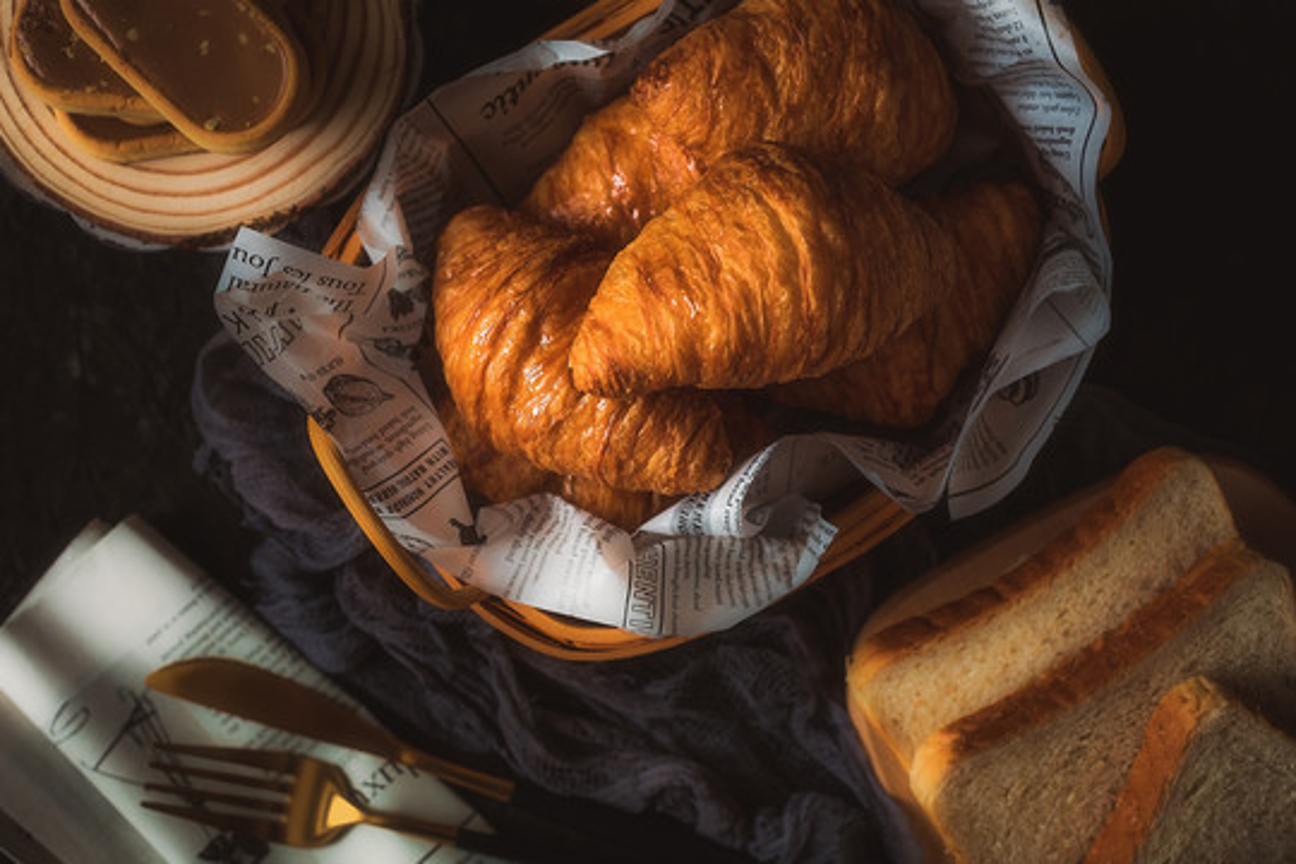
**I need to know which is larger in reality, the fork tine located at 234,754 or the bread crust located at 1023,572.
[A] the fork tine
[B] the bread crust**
B

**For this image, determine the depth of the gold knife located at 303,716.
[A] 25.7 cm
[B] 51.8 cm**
B

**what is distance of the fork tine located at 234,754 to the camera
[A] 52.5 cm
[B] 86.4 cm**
A

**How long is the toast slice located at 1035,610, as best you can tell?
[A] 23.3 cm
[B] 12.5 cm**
B

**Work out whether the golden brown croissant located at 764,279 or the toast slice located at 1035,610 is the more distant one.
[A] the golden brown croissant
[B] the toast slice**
B

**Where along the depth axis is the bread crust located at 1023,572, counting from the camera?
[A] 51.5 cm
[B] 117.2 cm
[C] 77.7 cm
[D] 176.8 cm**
A

